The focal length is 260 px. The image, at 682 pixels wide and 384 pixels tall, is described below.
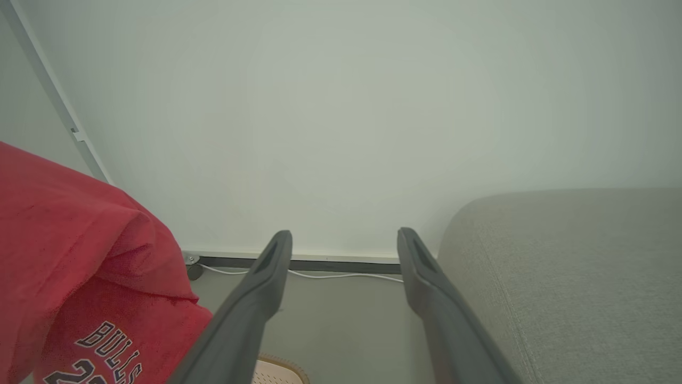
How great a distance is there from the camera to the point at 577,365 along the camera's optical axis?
0.208m

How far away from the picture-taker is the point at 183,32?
1.804ft

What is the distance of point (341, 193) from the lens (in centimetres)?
70.0

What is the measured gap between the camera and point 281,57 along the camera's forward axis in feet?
1.786

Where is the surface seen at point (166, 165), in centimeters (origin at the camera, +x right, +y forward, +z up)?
(-50.1, 74.7, 13.4)

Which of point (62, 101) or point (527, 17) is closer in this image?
point (527, 17)

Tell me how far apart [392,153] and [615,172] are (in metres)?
0.478

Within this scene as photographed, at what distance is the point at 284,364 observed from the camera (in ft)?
1.446

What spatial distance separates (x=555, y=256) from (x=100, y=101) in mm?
1018

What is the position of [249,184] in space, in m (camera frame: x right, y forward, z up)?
(-0.258, 0.736, 0.076)

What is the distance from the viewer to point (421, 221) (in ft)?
2.305

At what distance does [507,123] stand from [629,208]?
261mm

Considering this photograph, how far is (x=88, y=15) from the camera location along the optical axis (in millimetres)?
559

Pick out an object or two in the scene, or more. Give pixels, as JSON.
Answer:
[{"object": "clothing", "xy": [80, 256]}]

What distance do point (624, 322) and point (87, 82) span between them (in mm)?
1083

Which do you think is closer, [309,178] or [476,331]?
[476,331]

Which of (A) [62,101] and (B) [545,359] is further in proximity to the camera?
(A) [62,101]

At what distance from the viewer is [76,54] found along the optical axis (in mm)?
610
